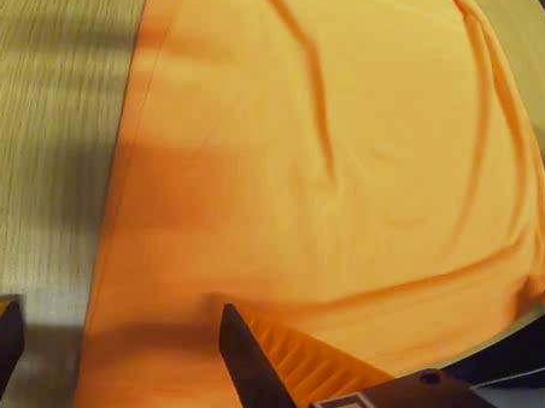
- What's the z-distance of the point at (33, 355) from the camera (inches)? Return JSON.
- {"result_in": 4.6}
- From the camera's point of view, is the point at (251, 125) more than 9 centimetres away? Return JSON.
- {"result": true}
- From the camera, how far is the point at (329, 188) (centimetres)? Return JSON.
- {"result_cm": 17.3}
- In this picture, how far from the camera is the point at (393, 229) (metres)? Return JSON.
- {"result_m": 0.188}
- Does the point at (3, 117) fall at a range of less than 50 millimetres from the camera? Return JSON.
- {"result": false}
